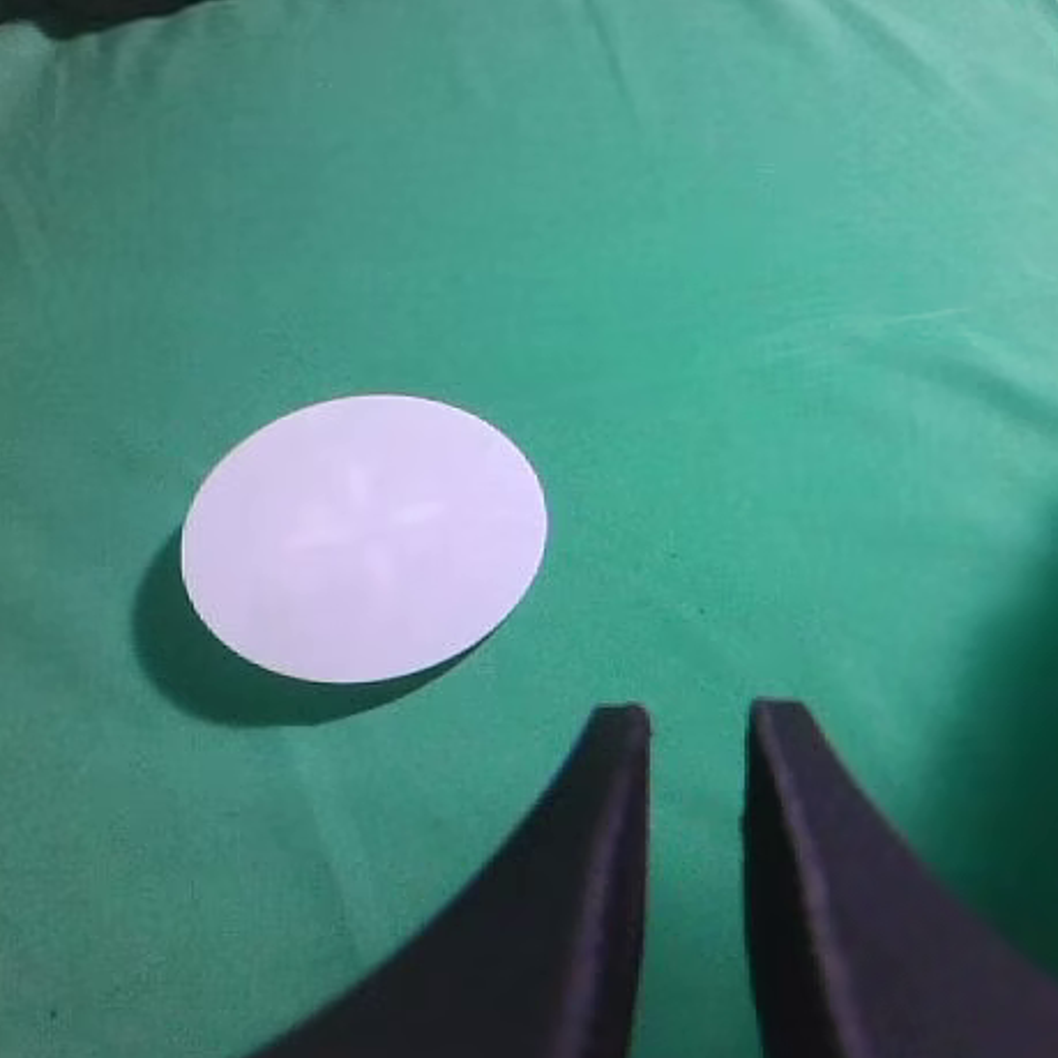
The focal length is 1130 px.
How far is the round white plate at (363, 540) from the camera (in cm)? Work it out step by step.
Physical size ≈ 11.8 cm
Edge pixels: (183, 539), (545, 539)
Size in pixels = 545 − 183 = 362 px
Distance = focal length × physical size / size in pixels = 1130 × 11.8 / 362 = 36.8 cm
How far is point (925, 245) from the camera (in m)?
0.464
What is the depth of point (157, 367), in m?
0.446
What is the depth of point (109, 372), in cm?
44.6
